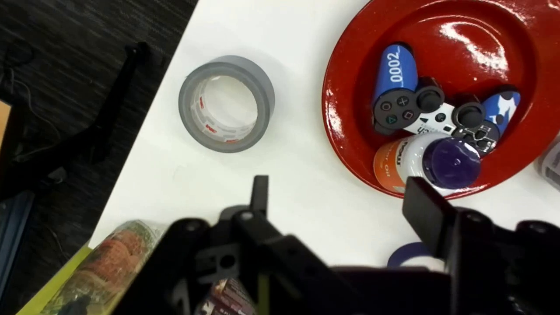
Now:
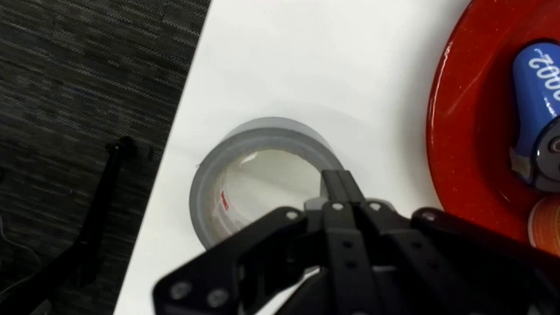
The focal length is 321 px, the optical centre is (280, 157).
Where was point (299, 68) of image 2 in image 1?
[259, 28]
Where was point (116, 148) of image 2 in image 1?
[134, 51]
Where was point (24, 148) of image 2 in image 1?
[53, 34]
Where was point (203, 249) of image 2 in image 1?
[185, 131]
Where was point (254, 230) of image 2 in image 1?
on the gripper
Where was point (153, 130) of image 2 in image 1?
[168, 41]
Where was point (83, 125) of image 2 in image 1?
[106, 23]
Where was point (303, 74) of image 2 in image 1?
[261, 32]
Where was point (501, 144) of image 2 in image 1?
[370, 102]
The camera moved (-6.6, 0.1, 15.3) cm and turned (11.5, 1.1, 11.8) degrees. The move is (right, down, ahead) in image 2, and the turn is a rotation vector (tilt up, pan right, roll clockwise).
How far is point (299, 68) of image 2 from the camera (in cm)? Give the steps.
Same point in image 1: (259, 28)
Lens distortion: small
Without the rotation = (259, 28) rotated by (-11.5, -1.1, -11.8) degrees = (236, 105)
Disparity in x = 236 - 299 = -63 px
Pixels from centre = 236 - 280 = -44 px
Depth = (focal length × move right - pixels from centre × move ahead) / disparity = (321 × (-6.6) - (-44) × 15.3) / (-63) = (-2118.6 - (-673.2)) / (-63) = -1445.4 / (-63) = 22.9 cm
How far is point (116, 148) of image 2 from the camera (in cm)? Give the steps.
Same point in image 1: (134, 51)
Lens distortion: small
Without the rotation = (134, 51) rotated by (-11.5, -1.1, -11.8) degrees = (120, 149)
Disparity in x = 120 - 116 = 4 px, too small to triangulate
Depth by eye ≈ 93.7 cm
